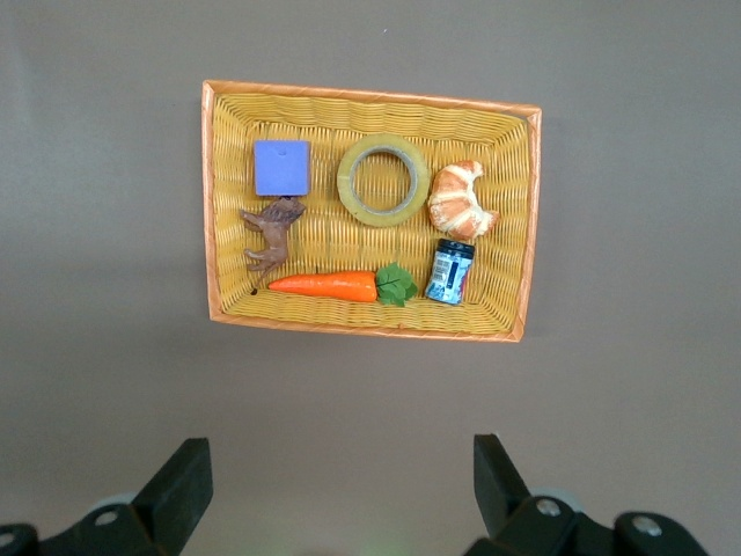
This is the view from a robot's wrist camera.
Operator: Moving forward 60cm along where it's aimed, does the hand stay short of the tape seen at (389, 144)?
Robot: No.
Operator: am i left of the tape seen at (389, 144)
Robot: Yes.
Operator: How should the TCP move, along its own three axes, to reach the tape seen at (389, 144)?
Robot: Right by 3.5cm, up by 18.0cm, forward by 40.8cm.
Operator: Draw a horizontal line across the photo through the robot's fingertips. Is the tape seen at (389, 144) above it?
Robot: Yes.
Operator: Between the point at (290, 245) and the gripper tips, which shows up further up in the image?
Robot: The point at (290, 245).
